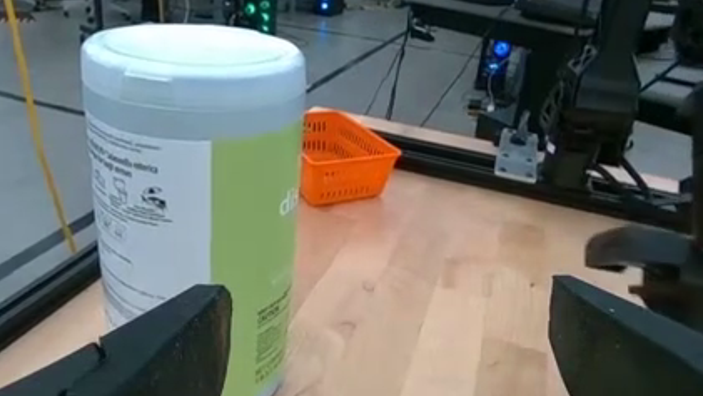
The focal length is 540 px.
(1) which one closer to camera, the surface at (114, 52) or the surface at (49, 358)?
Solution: the surface at (114, 52)
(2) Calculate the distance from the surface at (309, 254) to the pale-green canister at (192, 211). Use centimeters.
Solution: 25.9 cm
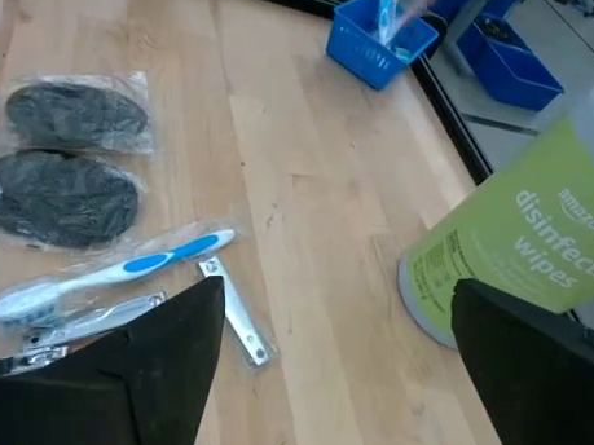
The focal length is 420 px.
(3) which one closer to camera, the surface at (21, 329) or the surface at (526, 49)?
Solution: the surface at (21, 329)
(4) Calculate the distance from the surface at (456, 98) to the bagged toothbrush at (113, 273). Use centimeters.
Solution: 272.6 cm
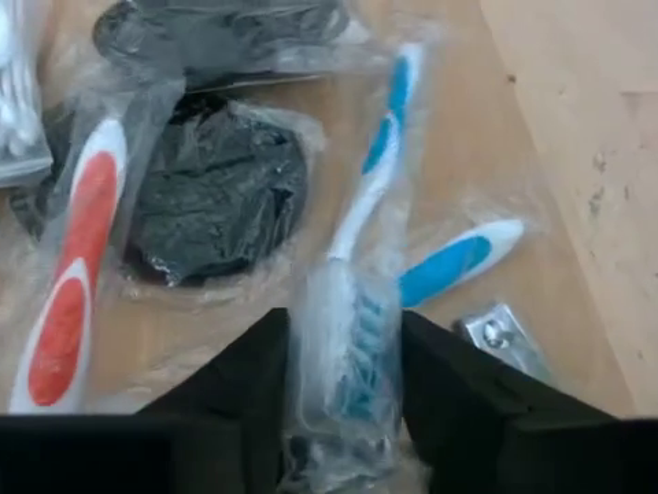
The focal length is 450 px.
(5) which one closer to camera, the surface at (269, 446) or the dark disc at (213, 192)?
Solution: the surface at (269, 446)
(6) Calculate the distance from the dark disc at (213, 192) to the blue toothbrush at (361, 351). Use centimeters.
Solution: 7.4 cm
